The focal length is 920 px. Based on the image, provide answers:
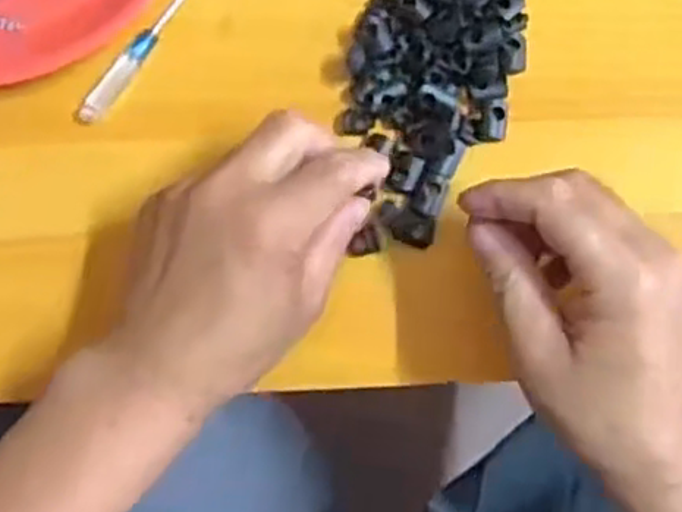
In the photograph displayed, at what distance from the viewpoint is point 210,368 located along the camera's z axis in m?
0.377

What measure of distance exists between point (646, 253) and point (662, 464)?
0.258ft

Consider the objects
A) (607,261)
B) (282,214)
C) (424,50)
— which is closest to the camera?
(607,261)

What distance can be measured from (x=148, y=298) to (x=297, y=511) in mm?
222

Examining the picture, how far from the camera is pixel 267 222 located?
368 millimetres

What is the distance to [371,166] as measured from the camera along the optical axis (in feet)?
1.361

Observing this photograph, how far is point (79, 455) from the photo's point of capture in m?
0.372

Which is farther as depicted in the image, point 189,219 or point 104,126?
point 104,126

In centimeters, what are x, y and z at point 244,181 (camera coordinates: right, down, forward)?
(-3.9, -3.1, 37.7)

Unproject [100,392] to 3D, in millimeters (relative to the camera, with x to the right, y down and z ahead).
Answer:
(-91, 50, 378)

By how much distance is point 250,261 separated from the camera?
36.5 cm

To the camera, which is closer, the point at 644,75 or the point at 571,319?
the point at 571,319

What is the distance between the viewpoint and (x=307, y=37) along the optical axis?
0.468 metres

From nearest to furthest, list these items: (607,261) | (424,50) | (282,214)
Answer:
(607,261), (282,214), (424,50)

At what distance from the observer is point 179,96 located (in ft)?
1.550

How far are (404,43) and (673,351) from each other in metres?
0.194

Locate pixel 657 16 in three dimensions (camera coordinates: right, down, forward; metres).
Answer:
(0.163, -0.123, 0.447)

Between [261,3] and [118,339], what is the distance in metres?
0.190

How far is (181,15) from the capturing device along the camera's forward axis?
473 millimetres

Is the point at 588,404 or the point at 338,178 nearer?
the point at 588,404

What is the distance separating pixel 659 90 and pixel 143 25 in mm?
268

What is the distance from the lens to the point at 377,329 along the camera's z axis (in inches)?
17.25

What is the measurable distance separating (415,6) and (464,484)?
12.31 inches
